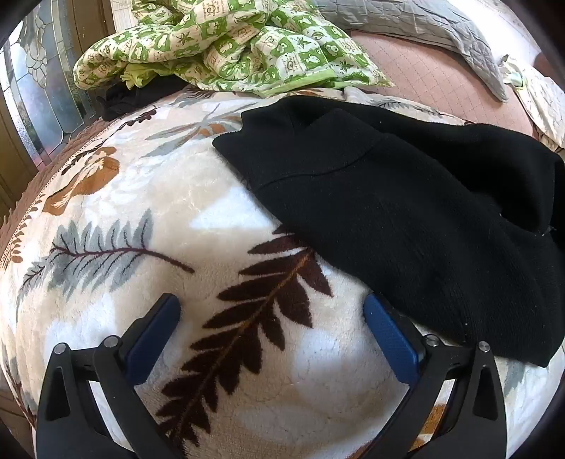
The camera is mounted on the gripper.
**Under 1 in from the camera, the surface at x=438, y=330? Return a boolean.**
False

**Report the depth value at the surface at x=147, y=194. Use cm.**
Approx. 14.7 cm.

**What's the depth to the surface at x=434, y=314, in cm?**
Approx. 8.3 cm.

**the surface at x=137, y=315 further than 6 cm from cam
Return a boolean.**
True

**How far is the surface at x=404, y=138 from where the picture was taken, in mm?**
Approx. 121 mm.

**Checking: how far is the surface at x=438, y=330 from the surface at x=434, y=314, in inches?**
Approx. 0.5 in.

